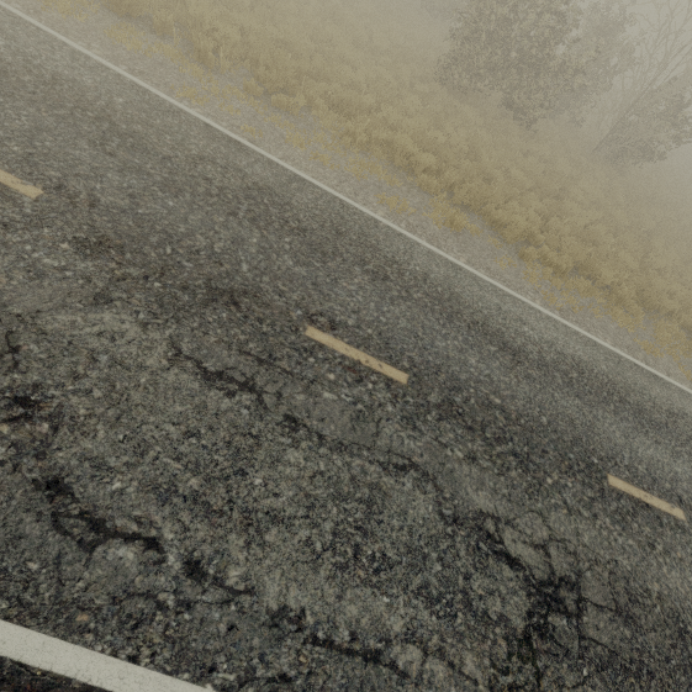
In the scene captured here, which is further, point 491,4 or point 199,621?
point 491,4

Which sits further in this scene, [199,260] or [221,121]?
[221,121]

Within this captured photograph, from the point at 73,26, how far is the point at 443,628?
1132 centimetres

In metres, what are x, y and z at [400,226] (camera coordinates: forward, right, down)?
(8.12, 1.13, -2.44)

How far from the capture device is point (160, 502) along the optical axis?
136 inches

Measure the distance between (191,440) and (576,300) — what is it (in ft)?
30.5

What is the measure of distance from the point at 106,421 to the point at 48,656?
1.72 m

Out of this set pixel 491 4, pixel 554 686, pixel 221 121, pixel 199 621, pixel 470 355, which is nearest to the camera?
pixel 199 621

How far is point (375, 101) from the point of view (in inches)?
437

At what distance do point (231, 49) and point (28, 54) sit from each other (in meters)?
4.36

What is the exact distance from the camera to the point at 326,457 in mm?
4243

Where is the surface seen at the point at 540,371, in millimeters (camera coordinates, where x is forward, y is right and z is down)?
(6716, 3369, 455)

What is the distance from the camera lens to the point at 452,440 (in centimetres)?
504

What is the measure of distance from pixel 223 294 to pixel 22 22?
20.8 feet

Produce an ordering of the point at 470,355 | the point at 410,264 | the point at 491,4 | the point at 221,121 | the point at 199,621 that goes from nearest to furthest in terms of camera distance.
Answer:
1. the point at 199,621
2. the point at 470,355
3. the point at 410,264
4. the point at 221,121
5. the point at 491,4

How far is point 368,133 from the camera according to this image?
9.73 metres

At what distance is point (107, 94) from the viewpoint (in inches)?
256

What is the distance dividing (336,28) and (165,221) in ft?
37.3

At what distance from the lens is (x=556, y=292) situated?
30.5 ft

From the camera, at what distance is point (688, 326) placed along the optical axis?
37.5ft

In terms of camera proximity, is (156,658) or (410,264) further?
(410,264)

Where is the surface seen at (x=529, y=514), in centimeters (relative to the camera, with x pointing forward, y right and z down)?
(484, 230, 212)

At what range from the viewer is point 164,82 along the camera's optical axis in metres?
7.79
